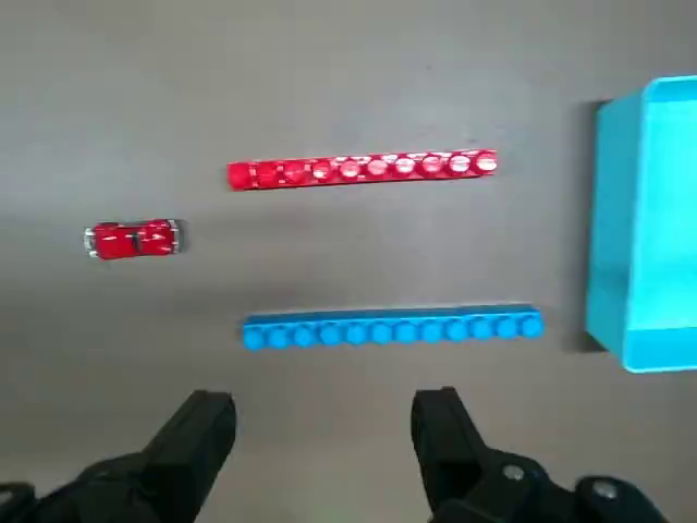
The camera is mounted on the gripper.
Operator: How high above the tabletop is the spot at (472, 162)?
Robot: It's 0.047 m up.
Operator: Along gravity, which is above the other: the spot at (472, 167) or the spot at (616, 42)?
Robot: It's the spot at (472, 167).
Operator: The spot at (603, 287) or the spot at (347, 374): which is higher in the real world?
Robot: It's the spot at (603, 287).
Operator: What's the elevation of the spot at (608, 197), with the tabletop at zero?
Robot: It's 0.038 m up.
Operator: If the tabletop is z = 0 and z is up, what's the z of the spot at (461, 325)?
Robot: It's 0.048 m up.
